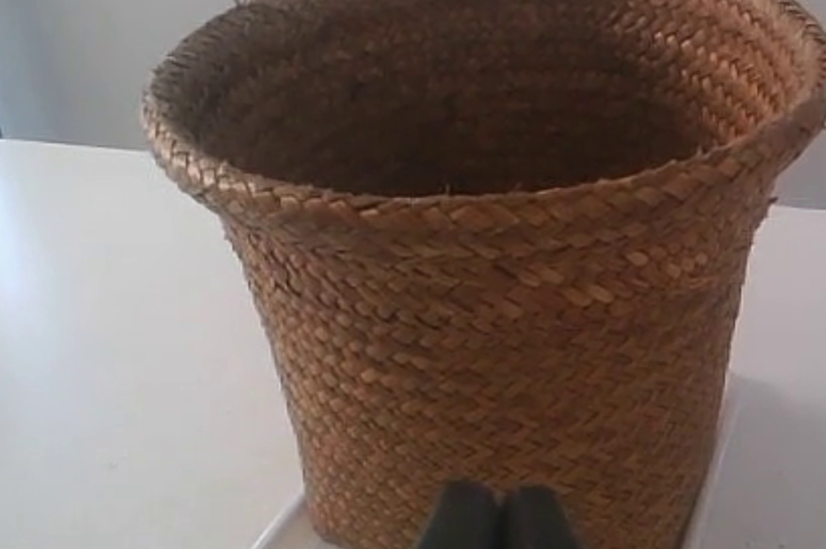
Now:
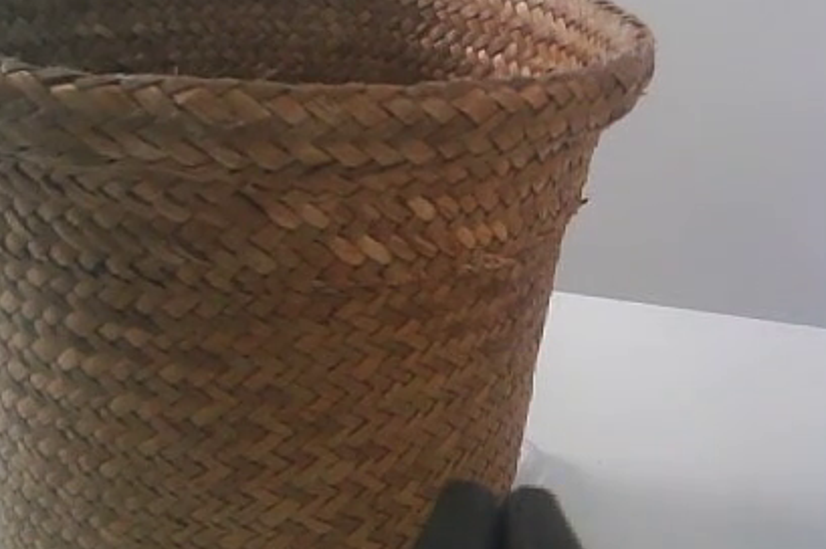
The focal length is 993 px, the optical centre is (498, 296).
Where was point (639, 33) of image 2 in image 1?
[821, 53]
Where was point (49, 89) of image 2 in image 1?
[359, 214]
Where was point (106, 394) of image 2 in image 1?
[398, 400]
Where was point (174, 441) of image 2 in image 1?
[451, 432]
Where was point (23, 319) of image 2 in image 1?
[333, 347]
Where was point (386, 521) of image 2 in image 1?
[614, 482]
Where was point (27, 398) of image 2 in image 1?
[337, 399]
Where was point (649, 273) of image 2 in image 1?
out of view
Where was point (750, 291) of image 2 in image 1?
out of view
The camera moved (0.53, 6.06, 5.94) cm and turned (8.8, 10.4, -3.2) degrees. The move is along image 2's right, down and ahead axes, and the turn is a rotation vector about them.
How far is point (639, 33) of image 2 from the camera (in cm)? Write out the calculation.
Same point in image 1: (821, 53)
Lens distortion: small
Corrected for the turn = (821, 53) rotated by (-8.8, -10.4, 3.2) degrees = (633, 229)
Parallax in y = 229 - 33 = 196 px
Pixels from centre = 229 - 296 = -67 px
Depth = (focal length × move down - pixels from centre × move ahead) / parallax = (993 × 6.06 - (-67) × 5.94) / 196 = (6017.58 - (-397.98)) / 196 = 6415.56 / 196 = 32.7 cm
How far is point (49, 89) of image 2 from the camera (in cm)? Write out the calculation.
Same point in image 1: (359, 214)
Lens distortion: small
Corrected for the turn = (359, 214) rotated by (-8.8, -10.4, 3.2) degrees = (169, 354)
Parallax in y = 354 - 89 = 265 px
Pixels from centre = 354 - 296 = 58 px
Depth = (focal length × move down - pixels from centre × move ahead) / parallax = (993 × 6.06 - 58 × 5.94) / 265 = (6017.58 - 344.52) / 265 = 5673.06 / 265 = 21.4 cm
